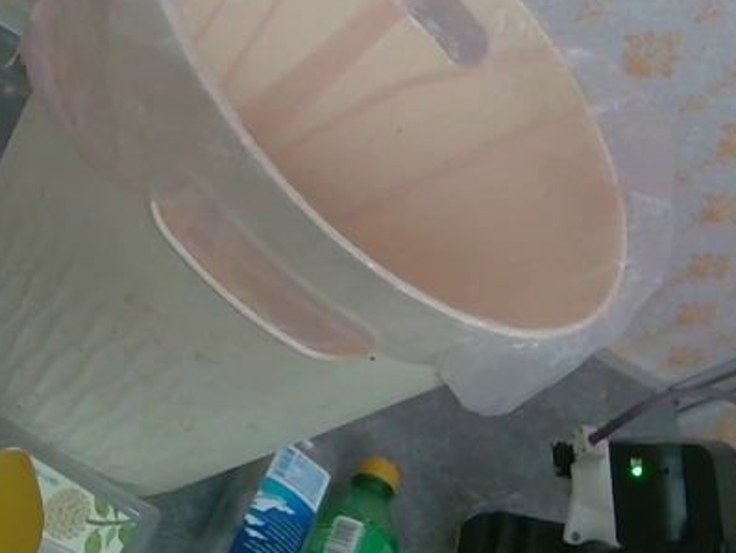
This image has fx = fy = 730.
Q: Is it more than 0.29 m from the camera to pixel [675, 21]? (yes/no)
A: Yes.
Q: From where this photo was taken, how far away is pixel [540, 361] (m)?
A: 0.26 m.
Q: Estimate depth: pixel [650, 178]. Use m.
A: 0.35 m.
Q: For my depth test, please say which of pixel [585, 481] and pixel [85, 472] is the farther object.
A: Pixel [585, 481].
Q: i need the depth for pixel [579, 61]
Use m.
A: 0.39 m.
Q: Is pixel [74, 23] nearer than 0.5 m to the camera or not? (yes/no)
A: Yes.
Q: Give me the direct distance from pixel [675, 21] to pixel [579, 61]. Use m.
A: 0.22 m.
